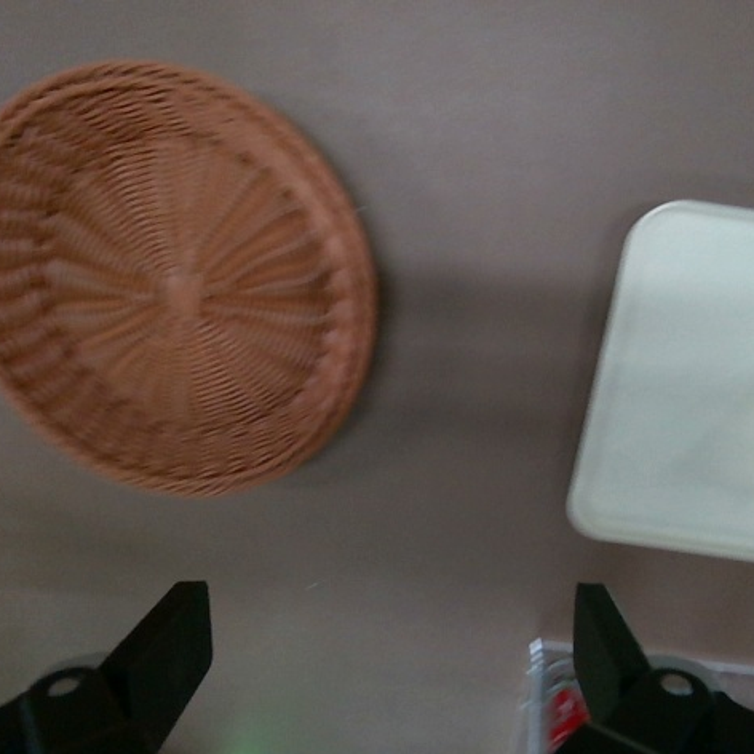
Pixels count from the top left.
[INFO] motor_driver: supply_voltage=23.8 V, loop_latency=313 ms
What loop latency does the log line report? 313 ms
Please give the three-axis offset from the jaws to the basket at 170,270. (in cm) 19 centimetres to the left / 9 centimetres up / 31 centimetres forward
What is the current distance between the fingertips and the tray at 695,366? (in cm) About 37 centimetres
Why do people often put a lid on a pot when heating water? A lid keeps the heat in, so the water boils faster.
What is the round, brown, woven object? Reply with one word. Basket
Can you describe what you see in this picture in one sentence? A round brown wicker basket and a white rectangular tray with rounded corners sit on a plain greyish surface, with a clear container holding something red partly visible near my black gripper fingers.
